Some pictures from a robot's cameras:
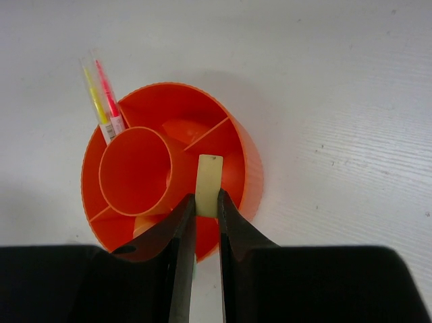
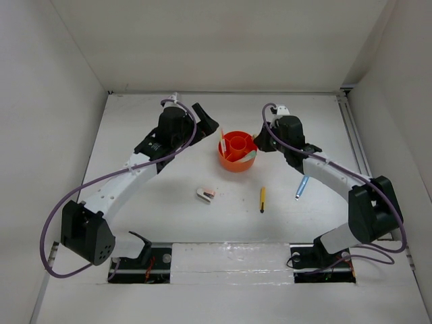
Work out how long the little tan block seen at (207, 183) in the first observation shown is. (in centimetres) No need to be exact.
around 3cm
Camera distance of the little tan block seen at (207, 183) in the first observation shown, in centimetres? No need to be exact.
around 14cm
